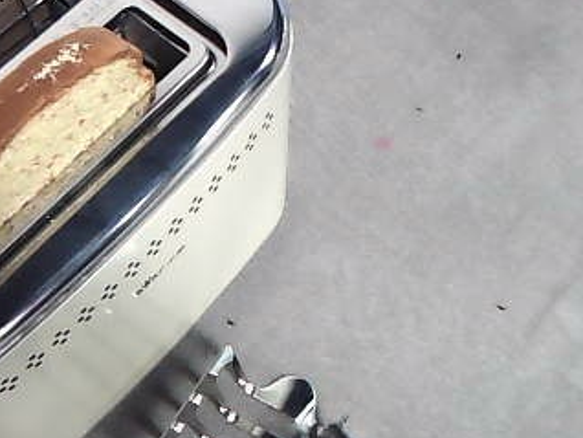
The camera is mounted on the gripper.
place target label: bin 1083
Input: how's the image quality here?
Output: Bright but a bit grainy and soft.
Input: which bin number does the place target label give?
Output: The label gives bin 1083.
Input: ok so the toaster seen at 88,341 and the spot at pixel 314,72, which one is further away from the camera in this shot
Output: The spot at pixel 314,72
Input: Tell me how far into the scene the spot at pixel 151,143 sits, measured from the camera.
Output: 34.1cm
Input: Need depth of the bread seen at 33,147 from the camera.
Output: 29.8cm
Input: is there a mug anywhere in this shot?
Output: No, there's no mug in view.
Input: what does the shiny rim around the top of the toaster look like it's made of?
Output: It looks like polished metal.
